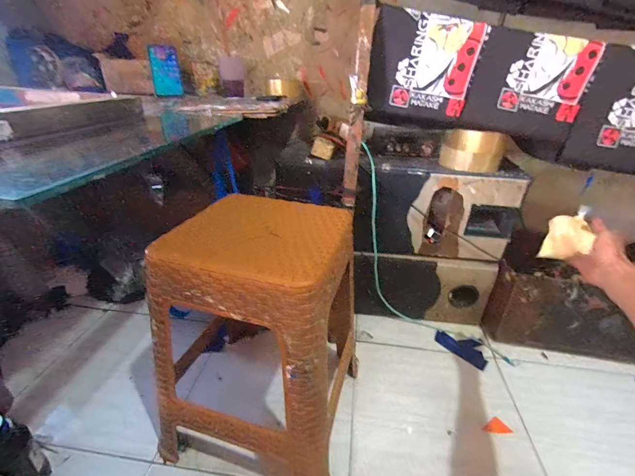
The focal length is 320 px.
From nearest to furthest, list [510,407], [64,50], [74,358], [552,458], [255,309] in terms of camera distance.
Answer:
[255,309]
[552,458]
[510,407]
[74,358]
[64,50]

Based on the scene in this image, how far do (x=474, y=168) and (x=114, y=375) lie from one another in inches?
44.24

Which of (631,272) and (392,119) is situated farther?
(392,119)

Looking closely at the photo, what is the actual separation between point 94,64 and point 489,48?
1.129 m

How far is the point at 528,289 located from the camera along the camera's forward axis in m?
0.865

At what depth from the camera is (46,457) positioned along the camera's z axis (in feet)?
2.082

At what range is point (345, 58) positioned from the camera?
978 millimetres

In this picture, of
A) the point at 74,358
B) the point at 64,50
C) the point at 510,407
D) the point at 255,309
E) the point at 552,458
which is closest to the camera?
the point at 255,309

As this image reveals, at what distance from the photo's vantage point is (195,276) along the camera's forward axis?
45.5 centimetres

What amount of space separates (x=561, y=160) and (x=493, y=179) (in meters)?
0.160

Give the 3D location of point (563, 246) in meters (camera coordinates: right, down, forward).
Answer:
(0.559, 0.020, 0.727)

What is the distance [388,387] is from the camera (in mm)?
834

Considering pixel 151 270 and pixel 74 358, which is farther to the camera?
pixel 74 358

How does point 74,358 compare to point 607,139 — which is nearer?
point 607,139

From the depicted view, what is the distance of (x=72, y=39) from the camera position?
40.70 inches

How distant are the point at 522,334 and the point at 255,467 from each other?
83.5 centimetres

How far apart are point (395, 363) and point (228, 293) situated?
0.641 metres

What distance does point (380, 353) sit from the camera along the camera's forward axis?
0.939m

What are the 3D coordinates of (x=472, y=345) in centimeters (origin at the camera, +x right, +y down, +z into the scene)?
(47.4, 32.8, 98.0)

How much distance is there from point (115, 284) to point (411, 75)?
1101 mm

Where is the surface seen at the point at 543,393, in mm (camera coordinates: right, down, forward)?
(584, 403, 830)

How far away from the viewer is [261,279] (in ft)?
1.410

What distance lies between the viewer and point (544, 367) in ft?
2.945
